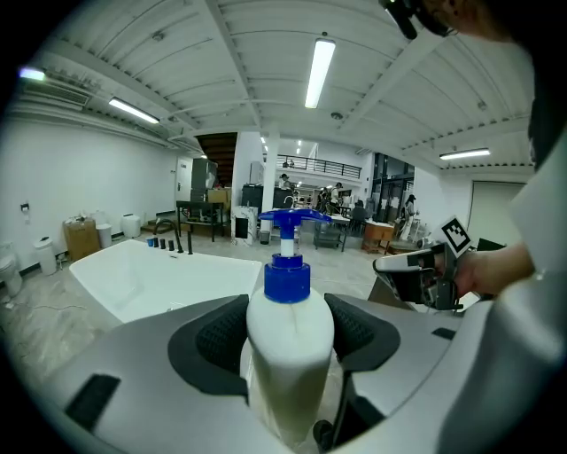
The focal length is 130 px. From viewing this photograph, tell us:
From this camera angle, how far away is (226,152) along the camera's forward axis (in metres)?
3.830

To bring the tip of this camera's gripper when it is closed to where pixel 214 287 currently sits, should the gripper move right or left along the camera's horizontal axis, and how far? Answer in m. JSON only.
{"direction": "left", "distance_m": 0.415}

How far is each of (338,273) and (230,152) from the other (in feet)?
14.763

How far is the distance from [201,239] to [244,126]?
287.3 centimetres

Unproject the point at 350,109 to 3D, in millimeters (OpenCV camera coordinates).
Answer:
(1224, -2276, 1923)

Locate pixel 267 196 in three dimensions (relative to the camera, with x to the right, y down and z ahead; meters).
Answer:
(-0.446, -0.737, 3.038)

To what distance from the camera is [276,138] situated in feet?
9.205

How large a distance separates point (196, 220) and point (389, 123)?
4945 mm

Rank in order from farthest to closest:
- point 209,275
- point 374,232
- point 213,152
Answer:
point 213,152, point 374,232, point 209,275

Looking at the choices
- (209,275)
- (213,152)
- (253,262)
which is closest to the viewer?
(209,275)

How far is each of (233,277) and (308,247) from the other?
8.364ft

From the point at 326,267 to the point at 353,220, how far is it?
2.486 metres

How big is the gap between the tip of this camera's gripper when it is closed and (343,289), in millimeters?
1905

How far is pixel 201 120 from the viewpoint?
8.287 feet

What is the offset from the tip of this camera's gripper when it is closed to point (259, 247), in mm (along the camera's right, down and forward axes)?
(-593, 370, 2721)

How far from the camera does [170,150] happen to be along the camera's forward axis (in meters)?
3.331

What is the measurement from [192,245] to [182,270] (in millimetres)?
2087

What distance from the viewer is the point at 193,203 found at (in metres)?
2.596

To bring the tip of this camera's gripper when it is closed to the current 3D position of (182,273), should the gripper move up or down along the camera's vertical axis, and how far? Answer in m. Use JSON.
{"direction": "down", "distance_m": 0.252}

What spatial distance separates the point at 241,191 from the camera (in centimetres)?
366.3

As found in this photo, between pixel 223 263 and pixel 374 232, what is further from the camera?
pixel 374 232

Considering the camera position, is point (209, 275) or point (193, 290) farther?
point (209, 275)

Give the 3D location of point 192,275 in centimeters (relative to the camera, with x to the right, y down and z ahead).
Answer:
(-61.4, 30.9, 75.0)

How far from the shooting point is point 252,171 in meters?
4.246

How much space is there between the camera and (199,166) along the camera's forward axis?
3141mm

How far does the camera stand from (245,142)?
3351mm

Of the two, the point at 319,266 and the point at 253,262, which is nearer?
the point at 253,262
